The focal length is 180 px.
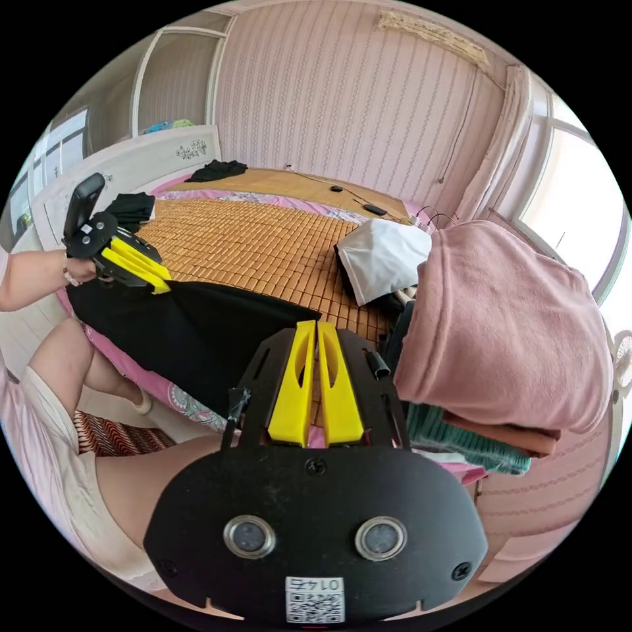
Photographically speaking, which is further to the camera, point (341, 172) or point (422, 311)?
point (341, 172)

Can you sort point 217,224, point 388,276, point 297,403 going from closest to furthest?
point 297,403 → point 388,276 → point 217,224

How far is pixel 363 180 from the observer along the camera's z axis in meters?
1.374

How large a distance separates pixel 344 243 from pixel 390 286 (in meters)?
0.184

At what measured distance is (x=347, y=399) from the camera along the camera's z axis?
70 millimetres

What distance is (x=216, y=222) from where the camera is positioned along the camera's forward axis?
24.30 inches

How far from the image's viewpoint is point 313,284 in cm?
46.1

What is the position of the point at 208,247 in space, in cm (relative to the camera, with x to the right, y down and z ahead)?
(-35.0, -23.9, 51.3)

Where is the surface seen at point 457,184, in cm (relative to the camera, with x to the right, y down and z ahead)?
(126.9, -122.9, 108.3)

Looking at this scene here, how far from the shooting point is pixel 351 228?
0.722m

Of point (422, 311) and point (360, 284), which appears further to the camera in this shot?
point (360, 284)

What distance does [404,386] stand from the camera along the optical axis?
103 mm

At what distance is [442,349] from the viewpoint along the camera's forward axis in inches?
3.48

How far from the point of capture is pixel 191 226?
0.585m

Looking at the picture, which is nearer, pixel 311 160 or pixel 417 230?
pixel 417 230

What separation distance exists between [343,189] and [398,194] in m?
0.624

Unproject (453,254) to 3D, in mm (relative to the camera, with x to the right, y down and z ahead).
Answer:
(115, -56, 124)

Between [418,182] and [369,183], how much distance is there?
0.455m

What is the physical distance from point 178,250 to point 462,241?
2.332 ft

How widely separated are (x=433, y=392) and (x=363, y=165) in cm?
188.1

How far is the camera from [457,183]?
42.13 inches

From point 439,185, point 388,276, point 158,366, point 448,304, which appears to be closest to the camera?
point 448,304

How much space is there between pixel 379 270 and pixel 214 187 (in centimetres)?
126.1
